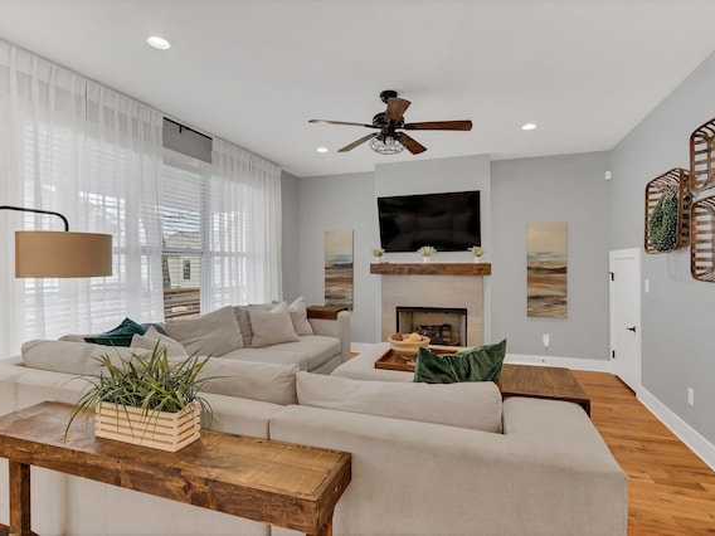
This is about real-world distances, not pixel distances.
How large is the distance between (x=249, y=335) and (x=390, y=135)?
2351mm

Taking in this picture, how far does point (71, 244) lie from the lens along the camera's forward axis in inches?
67.6

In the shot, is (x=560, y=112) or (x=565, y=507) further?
(x=560, y=112)

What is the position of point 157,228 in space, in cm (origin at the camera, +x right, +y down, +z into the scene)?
(-181, -36, 343)

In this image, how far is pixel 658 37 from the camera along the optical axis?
2.27 m

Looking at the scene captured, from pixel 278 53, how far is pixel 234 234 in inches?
95.8

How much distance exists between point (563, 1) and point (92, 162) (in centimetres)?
335

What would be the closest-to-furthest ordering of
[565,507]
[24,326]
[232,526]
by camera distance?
[565,507] < [232,526] < [24,326]

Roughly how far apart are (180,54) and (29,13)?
76 centimetres

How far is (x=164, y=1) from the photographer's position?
2.01 m

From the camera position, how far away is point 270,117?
356 cm

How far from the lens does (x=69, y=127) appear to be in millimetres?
2789

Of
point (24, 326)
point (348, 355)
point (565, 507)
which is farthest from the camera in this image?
point (348, 355)

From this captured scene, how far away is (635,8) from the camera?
2.01 meters

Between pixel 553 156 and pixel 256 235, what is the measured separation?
12.9ft

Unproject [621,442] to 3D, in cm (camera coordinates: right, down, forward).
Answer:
(198, 131, 279)

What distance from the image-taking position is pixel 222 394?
1.61 meters

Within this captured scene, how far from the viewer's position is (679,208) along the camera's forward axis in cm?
274

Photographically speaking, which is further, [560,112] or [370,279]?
[370,279]

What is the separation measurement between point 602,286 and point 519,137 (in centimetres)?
212

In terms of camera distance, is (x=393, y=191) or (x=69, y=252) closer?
(x=69, y=252)

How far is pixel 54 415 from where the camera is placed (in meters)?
1.59

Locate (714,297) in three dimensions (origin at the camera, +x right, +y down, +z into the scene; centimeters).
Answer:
(235, 19, 243)
